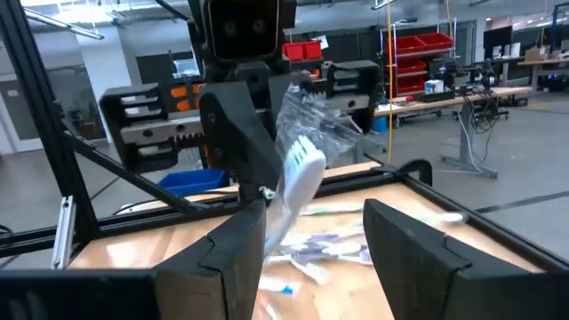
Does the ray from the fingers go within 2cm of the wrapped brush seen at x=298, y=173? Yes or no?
Yes.

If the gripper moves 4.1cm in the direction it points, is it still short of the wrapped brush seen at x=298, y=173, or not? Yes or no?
No.

